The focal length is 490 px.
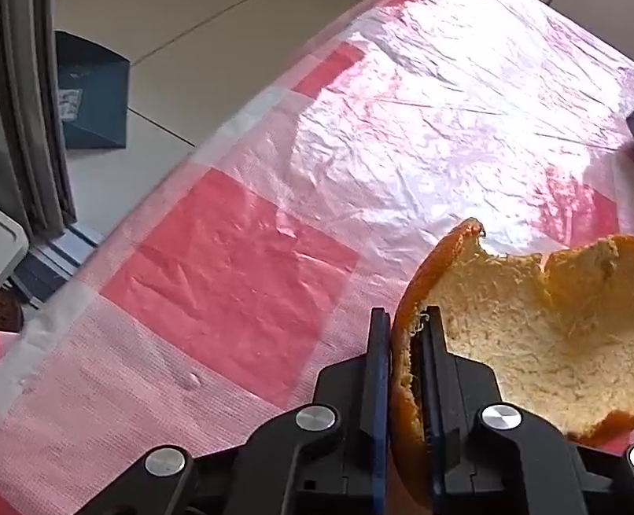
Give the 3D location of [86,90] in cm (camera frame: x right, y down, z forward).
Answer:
(-41.1, -27.1, 73.9)

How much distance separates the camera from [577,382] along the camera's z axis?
0.351ft

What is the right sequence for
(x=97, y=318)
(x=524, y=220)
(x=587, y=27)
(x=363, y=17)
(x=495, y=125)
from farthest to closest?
(x=587, y=27), (x=363, y=17), (x=495, y=125), (x=524, y=220), (x=97, y=318)

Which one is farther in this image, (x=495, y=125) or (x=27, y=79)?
(x=27, y=79)

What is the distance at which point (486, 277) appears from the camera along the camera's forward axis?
122 mm

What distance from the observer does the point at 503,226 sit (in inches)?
6.79

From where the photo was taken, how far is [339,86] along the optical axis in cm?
19.4

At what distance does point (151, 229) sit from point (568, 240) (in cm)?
15.7

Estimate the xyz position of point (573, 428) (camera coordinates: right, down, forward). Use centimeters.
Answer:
(5.8, 4.2, 9.7)

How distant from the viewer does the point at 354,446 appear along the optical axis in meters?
0.076

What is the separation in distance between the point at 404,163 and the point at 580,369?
0.100 metres

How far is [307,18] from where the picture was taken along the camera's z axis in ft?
3.553

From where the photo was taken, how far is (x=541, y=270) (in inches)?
5.21

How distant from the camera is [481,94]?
22.8cm

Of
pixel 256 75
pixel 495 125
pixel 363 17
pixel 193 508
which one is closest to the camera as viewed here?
pixel 193 508

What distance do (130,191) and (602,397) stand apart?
26.80 inches

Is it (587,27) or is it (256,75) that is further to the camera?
(587,27)

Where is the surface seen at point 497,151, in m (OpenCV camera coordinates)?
(0.080, -0.047, 0.201)

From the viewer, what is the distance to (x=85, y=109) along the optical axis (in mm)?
715

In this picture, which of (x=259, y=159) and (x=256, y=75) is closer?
(x=259, y=159)

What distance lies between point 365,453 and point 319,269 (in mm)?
71

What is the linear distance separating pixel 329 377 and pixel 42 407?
0.215 ft

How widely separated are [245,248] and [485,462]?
8.8 centimetres
